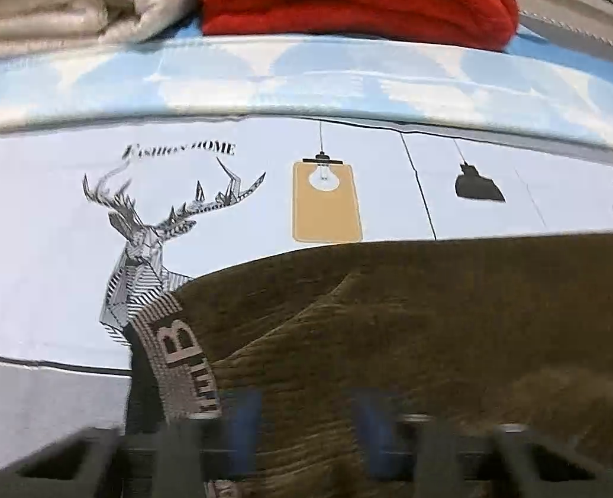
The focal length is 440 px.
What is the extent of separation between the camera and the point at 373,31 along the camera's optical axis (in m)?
0.703

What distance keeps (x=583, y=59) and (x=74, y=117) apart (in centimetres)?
105.1

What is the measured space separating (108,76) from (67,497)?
2.092 feet

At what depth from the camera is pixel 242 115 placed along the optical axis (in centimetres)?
50.6

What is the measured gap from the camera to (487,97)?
0.597 metres

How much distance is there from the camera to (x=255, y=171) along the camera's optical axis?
0.431m

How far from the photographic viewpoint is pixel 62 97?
1.737ft

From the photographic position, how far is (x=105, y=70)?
58.4cm

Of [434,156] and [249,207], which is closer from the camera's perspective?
[249,207]

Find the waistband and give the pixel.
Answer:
[181, 357]

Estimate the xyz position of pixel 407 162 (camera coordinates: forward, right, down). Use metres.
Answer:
(0.466, 0.107, -0.093)

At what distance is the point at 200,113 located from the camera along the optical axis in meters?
0.506

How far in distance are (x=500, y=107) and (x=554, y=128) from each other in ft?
0.286

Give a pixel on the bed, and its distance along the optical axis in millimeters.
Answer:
(26, 262), 334 millimeters

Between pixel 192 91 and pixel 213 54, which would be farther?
pixel 213 54

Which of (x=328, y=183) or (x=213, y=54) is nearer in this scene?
(x=328, y=183)

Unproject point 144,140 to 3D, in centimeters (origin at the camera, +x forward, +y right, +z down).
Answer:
(45.9, -17.7, -12.1)

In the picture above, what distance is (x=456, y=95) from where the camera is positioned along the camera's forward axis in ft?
1.916

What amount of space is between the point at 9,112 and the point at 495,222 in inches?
24.75
